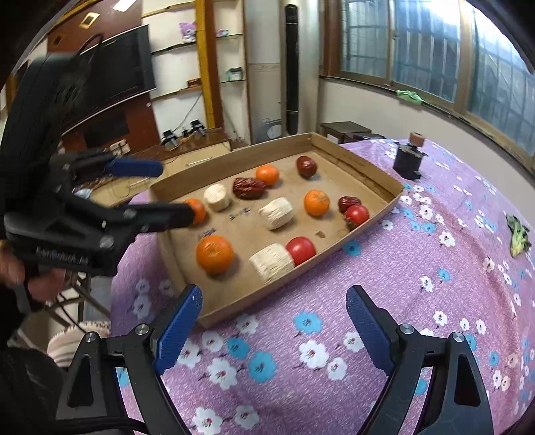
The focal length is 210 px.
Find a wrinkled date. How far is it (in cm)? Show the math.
Position in the image: (244, 187)
Edge pixels: (232, 187), (265, 189)
Size in pixels = √((265 − 232)² + (189 − 187)²) = 33 px
Physical size ≈ 4.3 cm
Distance = focal length × physical size ÷ size in pixels = 210 × 4.3 ÷ 33 = 27.4 cm
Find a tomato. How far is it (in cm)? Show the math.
Position in the image: (301, 250)
Edge pixels: (294, 238), (307, 259)
Size in pixels = √((307 − 294)² + (259 − 238)²) = 25 px
Physical size ≈ 2.4 cm
Distance = focal length × physical size ÷ size in pixels = 210 × 2.4 ÷ 25 = 20.2 cm
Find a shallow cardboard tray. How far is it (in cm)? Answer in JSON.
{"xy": [342, 174], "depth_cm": 31.9}
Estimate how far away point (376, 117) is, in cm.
130.5
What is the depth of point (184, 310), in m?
0.084
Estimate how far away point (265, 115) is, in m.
1.911
